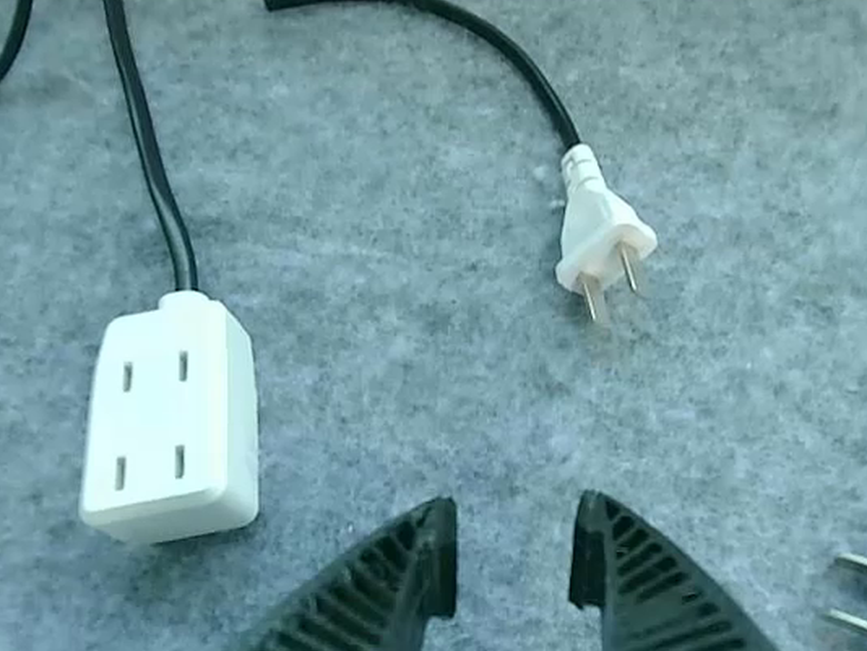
Let me know the length of the white outlet socket.
1) 1.3 cm
2) 2.7 cm
3) 0.6 cm
4) 5.5 cm
-> 4
camera to the white outlet socket distance pls
1) 1.8 cm
2) 3.7 cm
3) 7.5 cm
4) 15.2 cm
-> 4
In this picture, how far from the camera is the white two-prong plug?
1) 33.2 cm
2) 17.1 cm
-> 2
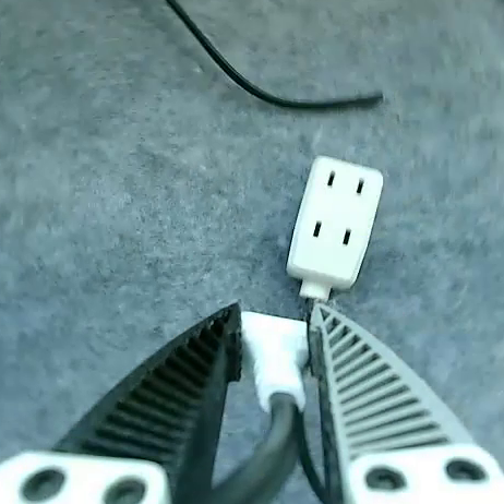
Let me know the length of the outlet block.
1) 3.2 cm
2) 5.8 cm
-> 2
camera to the outlet block distance pls
1) 19.6 cm
2) 9.7 cm
3) 27.8 cm
4) 13.8 cm
-> 1
